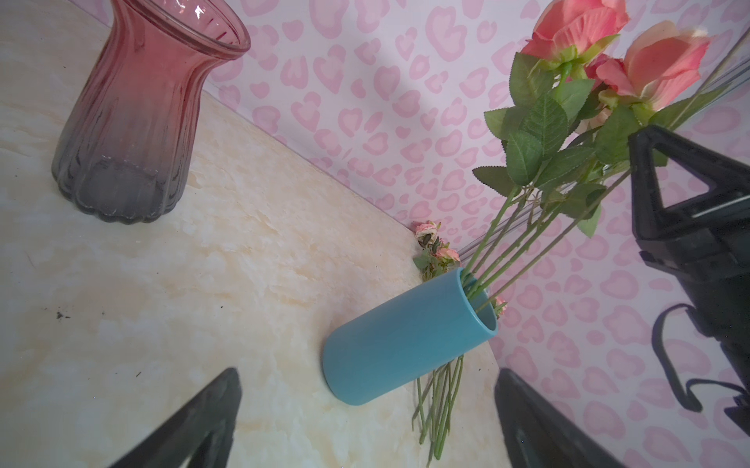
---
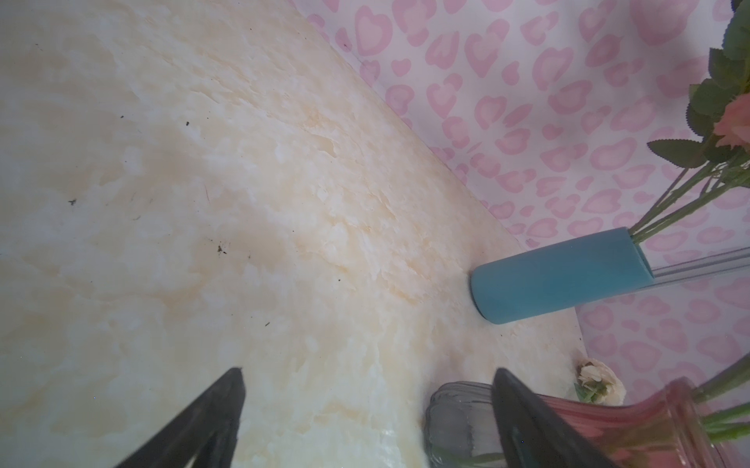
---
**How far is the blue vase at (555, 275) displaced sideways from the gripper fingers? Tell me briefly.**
Maybe 27.0 centimetres to the right.

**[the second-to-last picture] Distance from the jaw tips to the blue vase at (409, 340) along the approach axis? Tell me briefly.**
I'd say 14.0 centimetres.

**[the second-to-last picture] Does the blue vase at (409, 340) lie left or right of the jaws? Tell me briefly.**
Easy: right.

